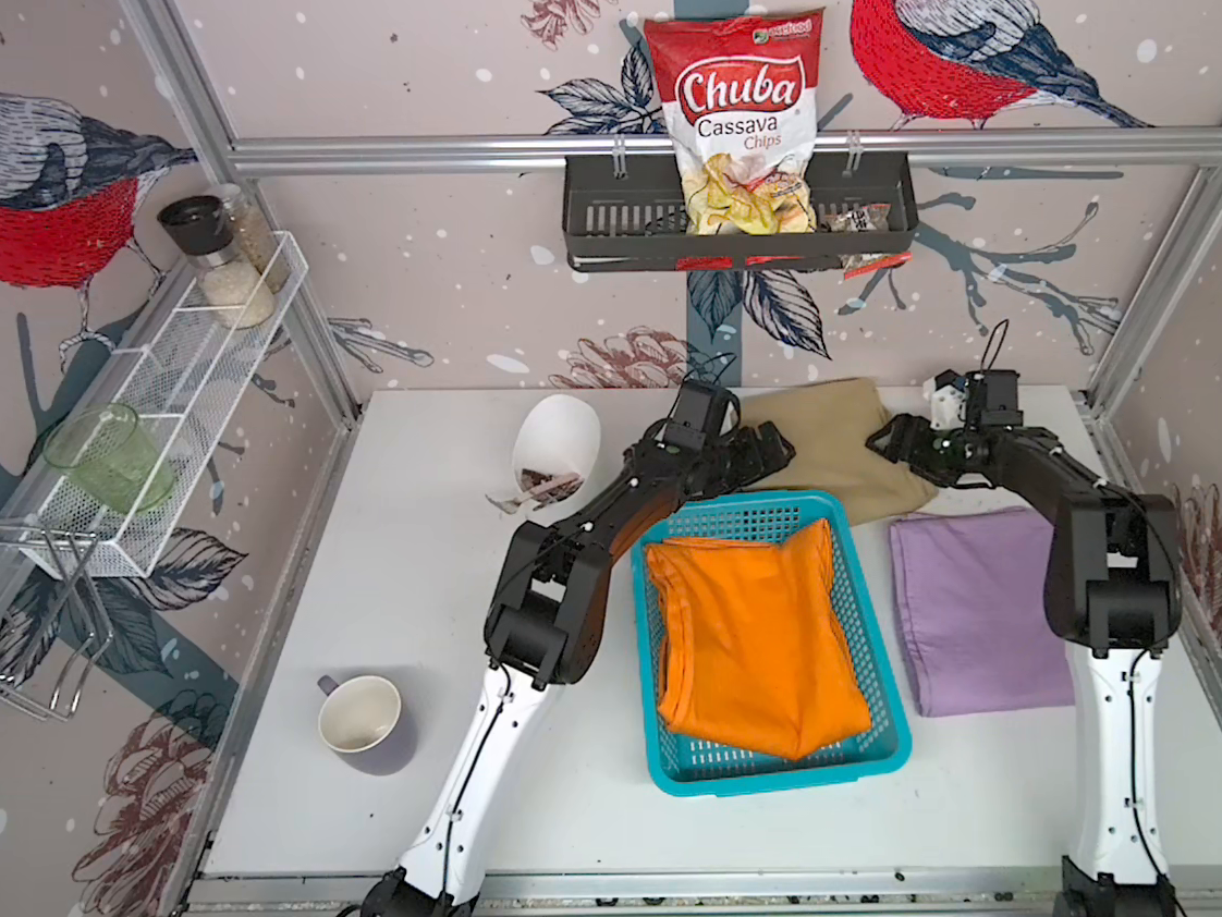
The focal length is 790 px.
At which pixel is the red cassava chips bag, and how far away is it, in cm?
(744, 153), 85.4 cm
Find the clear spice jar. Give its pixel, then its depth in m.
(257, 237), 0.871 m
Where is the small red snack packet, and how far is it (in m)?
(893, 259), 0.918 m
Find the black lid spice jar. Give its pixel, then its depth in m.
(236, 297), 0.844 m
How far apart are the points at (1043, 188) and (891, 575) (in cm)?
54.8
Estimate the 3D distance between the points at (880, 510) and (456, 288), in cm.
67.7
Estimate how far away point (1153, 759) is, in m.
0.66
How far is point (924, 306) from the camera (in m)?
1.18
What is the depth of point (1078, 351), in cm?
124.2
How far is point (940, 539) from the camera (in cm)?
102.3
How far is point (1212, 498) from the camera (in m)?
1.02
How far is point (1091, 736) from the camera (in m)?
0.67
